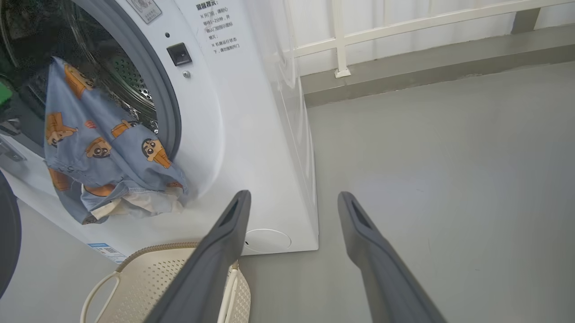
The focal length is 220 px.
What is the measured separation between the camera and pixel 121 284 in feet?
1.426

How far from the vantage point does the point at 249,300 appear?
439 mm

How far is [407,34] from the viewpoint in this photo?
3.413 feet

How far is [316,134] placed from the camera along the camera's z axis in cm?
86.3

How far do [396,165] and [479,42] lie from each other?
887mm

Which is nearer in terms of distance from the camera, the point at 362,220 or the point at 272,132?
the point at 362,220

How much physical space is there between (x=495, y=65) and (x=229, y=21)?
1.179 metres

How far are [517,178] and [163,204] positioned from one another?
76.9 cm

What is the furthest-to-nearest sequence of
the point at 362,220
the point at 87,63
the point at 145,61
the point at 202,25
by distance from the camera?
the point at 87,63, the point at 145,61, the point at 202,25, the point at 362,220

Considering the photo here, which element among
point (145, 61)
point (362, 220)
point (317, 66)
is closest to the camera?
point (362, 220)

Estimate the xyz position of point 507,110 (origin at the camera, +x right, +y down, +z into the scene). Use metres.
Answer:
(0.734, -0.174, 0.697)

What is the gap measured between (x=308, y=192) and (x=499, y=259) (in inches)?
15.10

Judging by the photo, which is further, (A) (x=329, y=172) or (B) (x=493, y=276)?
(A) (x=329, y=172)

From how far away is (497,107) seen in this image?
2.359 ft

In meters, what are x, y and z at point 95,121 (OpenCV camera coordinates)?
(-0.266, -0.057, 0.294)

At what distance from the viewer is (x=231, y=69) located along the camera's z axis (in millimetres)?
235

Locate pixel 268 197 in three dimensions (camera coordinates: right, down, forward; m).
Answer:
(-0.031, 0.061, 0.371)

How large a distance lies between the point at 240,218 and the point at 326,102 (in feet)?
3.285

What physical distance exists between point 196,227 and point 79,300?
1.516ft

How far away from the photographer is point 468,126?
68.7 cm

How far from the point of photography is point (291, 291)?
453mm

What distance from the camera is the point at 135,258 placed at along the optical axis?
460 mm
